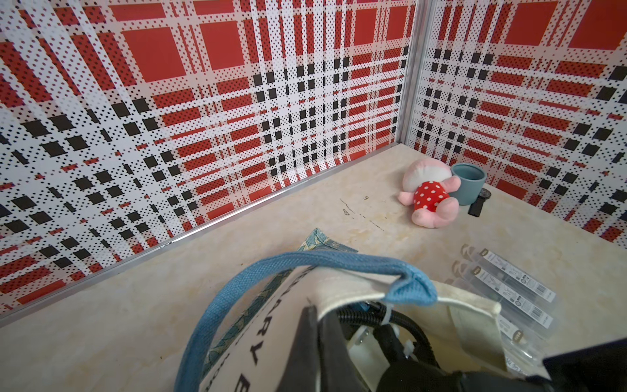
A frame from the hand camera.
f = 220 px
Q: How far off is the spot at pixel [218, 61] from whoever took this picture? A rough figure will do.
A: About 43 centimeters from the camera.
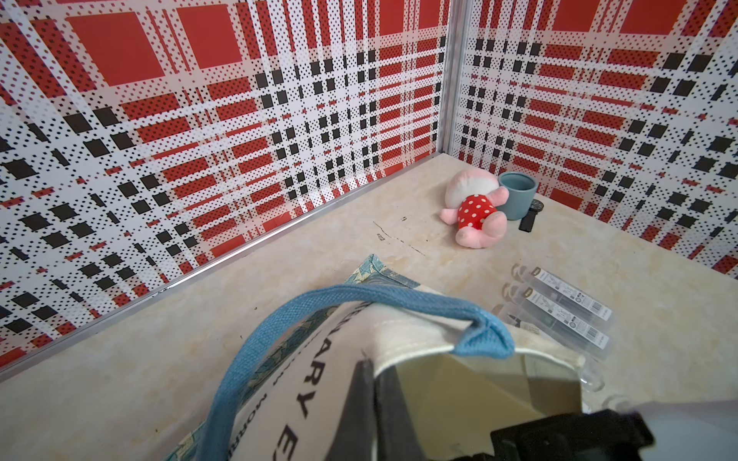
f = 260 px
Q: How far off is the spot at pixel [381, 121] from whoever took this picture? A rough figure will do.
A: About 68 centimeters from the camera.
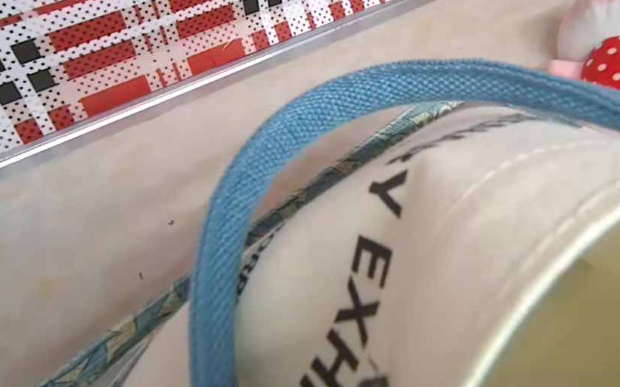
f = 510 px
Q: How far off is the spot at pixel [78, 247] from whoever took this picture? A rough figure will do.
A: About 47 centimeters from the camera.
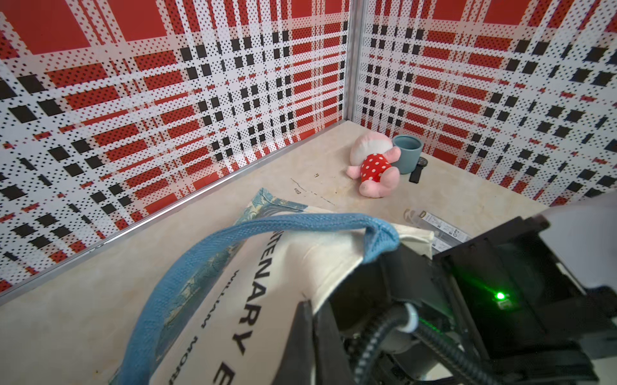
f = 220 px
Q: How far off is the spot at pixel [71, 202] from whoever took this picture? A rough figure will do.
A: About 42 centimeters from the camera.
